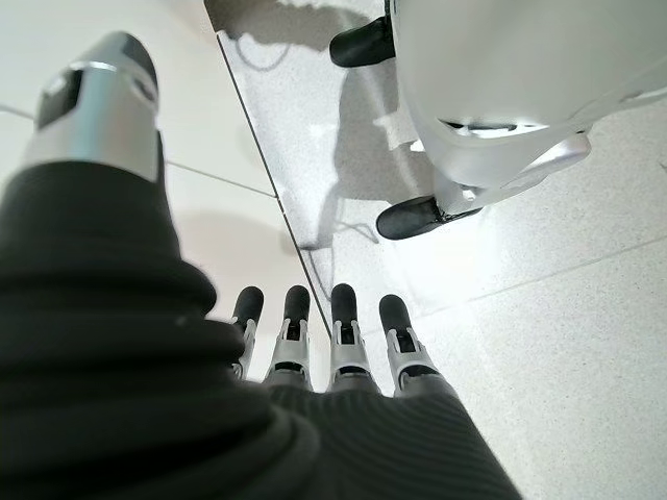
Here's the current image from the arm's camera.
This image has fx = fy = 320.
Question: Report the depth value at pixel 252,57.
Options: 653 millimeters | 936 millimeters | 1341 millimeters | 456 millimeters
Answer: 653 millimeters

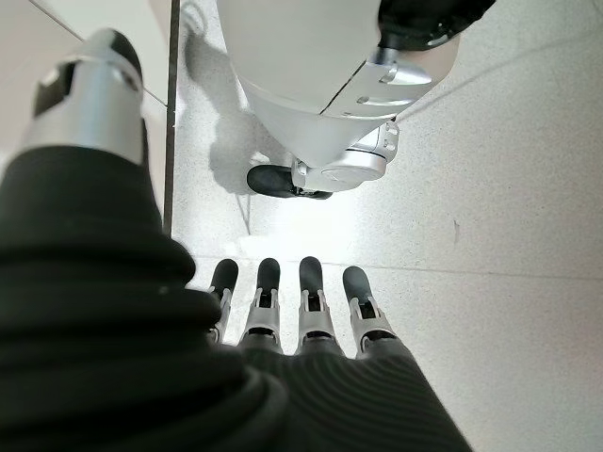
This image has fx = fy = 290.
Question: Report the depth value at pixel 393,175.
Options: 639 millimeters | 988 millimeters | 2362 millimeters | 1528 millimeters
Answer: 639 millimeters

